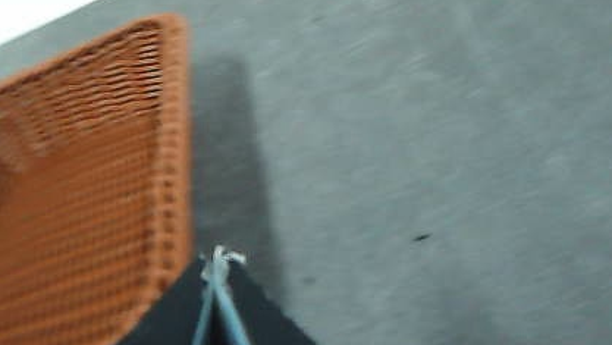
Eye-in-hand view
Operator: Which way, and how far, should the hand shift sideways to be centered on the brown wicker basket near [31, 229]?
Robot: 0.114 m to the left, roughly.
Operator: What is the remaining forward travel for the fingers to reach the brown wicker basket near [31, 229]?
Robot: That'd be 0.238 m.
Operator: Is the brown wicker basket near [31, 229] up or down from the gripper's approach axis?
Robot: Move the gripper down.
